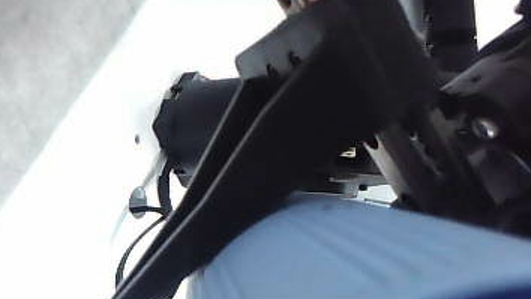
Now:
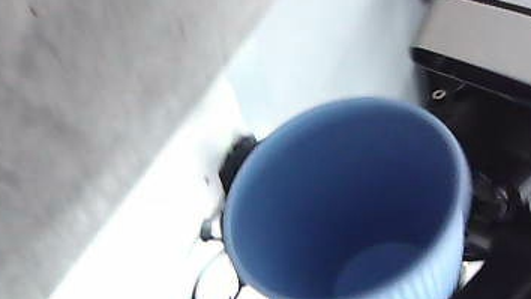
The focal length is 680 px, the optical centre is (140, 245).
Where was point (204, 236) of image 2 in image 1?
[136, 207]
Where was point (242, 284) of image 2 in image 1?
hidden
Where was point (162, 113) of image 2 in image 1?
[64, 63]
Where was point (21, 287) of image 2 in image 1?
out of view
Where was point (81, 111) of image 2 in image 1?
out of view
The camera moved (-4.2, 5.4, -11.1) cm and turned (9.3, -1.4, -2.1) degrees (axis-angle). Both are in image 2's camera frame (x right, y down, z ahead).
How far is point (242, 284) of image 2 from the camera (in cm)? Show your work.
In image 1: hidden, so can't triangulate
Estimated depth ~ 55.3 cm
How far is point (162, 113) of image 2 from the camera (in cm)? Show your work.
In image 1: (64, 63)
Lens distortion: small
Corrected for the turn = (64, 63) rotated by (-9.3, 1.4, 2.1) degrees = (87, 175)
Parallax in x = 87 - 162 = -75 px
Pixels from centre = 87 - 140 = -53 px
Depth = (focal length * move right - pixels from centre * move ahead) / parallax = (680 * (-4.2) - (-53) * (-11.1)) / (-75) = (-2856 - 588.3) / (-75) = -3444.3 / (-75) = 45.9 cm
